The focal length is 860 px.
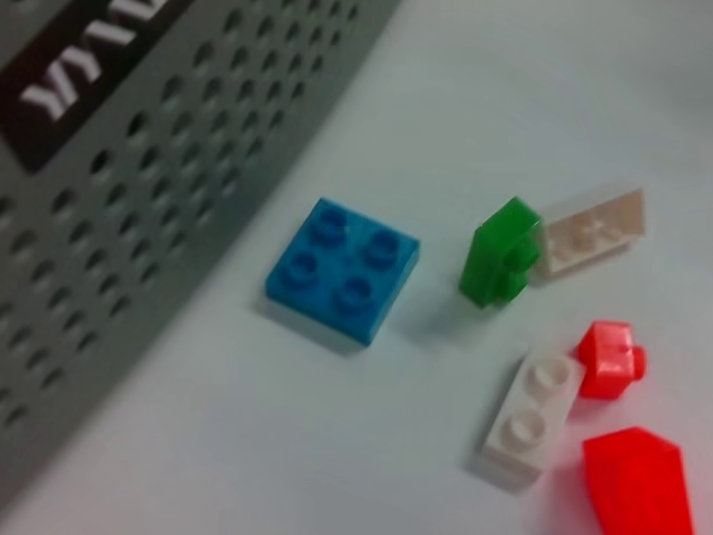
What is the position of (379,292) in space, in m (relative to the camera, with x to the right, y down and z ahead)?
(0.006, 0.006, 0.225)

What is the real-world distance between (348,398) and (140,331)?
54mm

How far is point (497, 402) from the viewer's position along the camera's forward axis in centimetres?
22.1

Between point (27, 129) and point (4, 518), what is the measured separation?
10.7cm

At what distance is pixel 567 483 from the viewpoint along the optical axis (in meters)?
0.211

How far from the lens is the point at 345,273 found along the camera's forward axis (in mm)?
227

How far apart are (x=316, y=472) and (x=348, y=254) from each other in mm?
58

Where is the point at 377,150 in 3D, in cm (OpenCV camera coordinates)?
(0.6, -3.5, 25.9)

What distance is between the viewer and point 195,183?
19.3 cm

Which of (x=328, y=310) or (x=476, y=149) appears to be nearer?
(x=328, y=310)

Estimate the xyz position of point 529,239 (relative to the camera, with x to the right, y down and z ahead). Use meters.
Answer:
(0.043, -0.007, 0.213)

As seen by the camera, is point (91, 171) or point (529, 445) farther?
point (529, 445)

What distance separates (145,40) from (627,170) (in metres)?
0.159

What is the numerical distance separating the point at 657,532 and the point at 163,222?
0.426ft

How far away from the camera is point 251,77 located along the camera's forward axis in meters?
0.191

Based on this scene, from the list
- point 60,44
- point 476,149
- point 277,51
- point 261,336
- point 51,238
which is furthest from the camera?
point 476,149

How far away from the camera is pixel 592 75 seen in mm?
275

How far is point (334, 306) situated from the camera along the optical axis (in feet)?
0.731

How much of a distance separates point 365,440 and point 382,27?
131 mm

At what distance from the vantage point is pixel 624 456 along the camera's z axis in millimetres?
198

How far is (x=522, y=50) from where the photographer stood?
0.918 ft

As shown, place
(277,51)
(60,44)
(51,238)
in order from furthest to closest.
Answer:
1. (277,51)
2. (51,238)
3. (60,44)

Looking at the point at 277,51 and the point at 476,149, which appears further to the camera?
the point at 476,149
